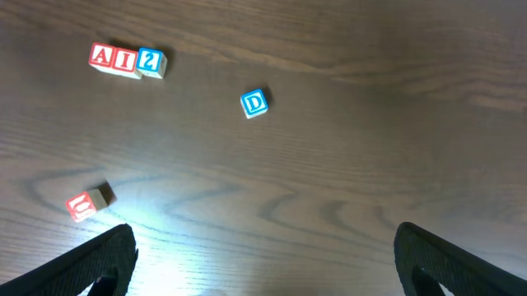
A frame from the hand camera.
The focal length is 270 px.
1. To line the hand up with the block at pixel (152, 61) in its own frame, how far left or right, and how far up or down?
14.6 centimetres left / 2.8 centimetres up
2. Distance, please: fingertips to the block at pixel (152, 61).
33.1 centimetres
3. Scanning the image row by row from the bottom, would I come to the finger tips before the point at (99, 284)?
no
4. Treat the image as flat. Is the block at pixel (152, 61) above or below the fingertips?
above
